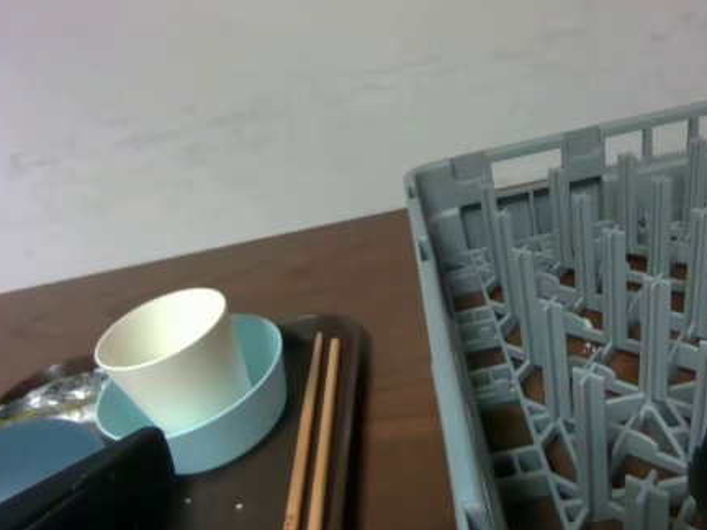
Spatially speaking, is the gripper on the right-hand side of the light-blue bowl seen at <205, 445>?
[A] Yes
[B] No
A
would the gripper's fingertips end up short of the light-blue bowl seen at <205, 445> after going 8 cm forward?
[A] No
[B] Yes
B
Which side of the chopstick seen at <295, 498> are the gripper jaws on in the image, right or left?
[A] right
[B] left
A
